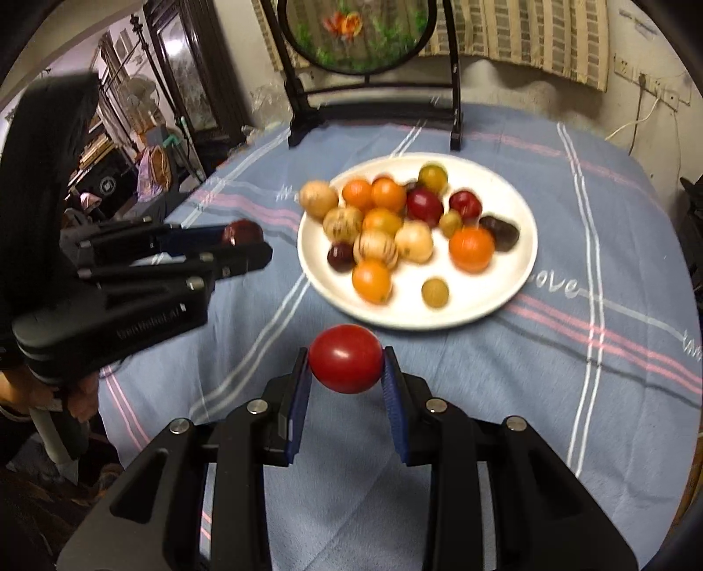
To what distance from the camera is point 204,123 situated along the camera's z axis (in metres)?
1.34

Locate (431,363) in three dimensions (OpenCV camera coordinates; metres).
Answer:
(0.069, 0.063, 0.209)

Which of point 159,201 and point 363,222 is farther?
point 159,201

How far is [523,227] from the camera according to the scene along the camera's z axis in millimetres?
234

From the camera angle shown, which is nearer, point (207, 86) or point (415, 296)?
point (415, 296)

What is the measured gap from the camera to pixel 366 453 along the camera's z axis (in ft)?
0.58

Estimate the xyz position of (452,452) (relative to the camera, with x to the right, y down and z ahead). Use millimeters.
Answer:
(26, 41, 55)

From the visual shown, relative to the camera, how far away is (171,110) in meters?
1.35

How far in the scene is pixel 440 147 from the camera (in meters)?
0.41

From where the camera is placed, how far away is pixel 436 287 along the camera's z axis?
0.716ft

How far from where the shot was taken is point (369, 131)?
47.7 cm

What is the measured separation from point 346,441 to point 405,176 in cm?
31.9

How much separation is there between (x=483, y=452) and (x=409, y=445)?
0.02 m

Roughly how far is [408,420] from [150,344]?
8.8 cm

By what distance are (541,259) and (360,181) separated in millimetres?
222

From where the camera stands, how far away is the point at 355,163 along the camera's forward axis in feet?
1.33

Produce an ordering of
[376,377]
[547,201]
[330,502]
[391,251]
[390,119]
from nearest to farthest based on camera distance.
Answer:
[376,377] → [330,502] → [391,251] → [547,201] → [390,119]

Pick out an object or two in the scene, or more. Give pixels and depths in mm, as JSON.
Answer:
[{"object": "red tomato", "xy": [346, 358], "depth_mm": 102}, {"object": "plate", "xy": [514, 286], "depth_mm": 194}, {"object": "maroon fruit", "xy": [240, 232], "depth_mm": 152}]
